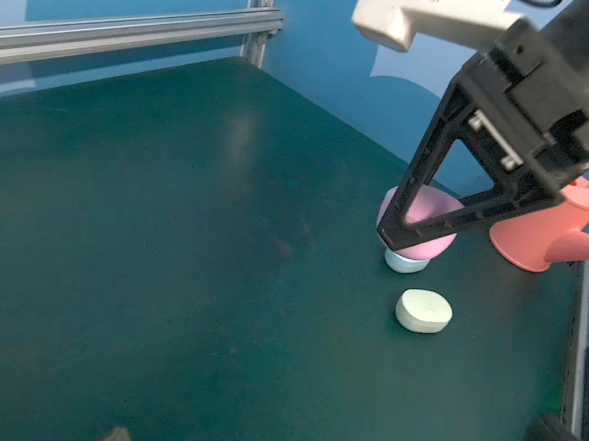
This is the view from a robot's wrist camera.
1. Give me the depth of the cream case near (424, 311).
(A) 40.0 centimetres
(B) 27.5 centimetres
(A) 40.0 centimetres
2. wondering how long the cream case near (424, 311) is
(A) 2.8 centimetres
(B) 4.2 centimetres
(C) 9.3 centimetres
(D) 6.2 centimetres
(D) 6.2 centimetres
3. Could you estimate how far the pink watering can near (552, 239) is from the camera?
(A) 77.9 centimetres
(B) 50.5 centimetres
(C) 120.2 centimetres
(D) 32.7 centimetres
(B) 50.5 centimetres
